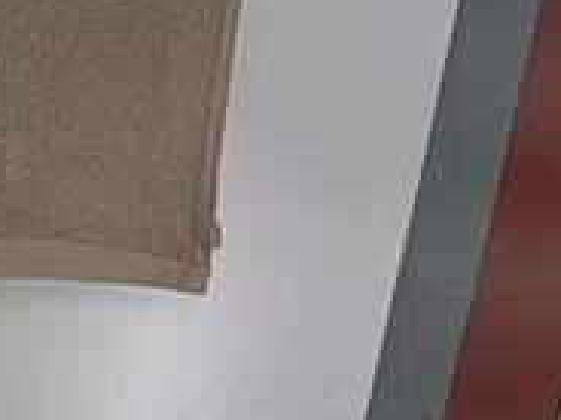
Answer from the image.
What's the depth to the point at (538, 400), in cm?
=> Around 267 cm
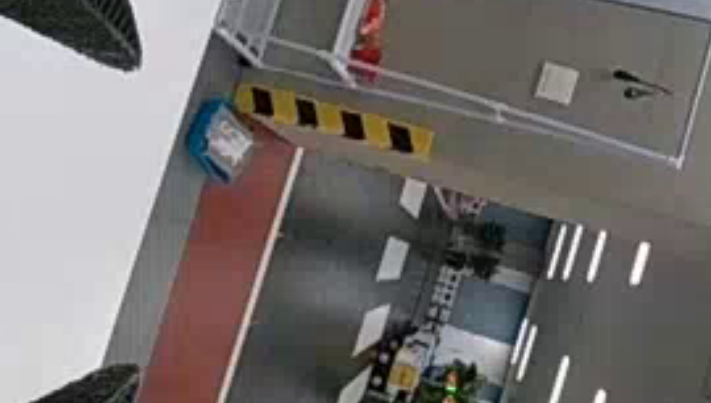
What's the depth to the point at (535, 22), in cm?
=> Around 205 cm
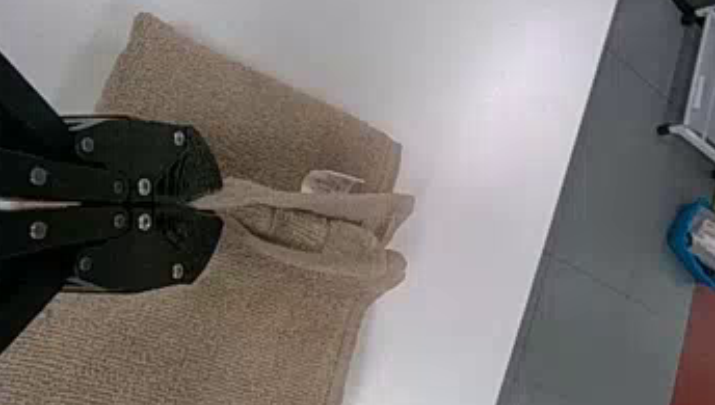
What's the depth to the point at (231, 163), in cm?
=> Around 26 cm
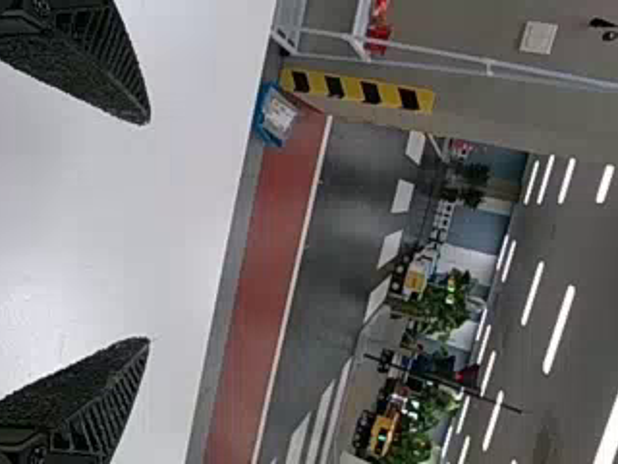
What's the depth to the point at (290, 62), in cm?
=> Around 213 cm
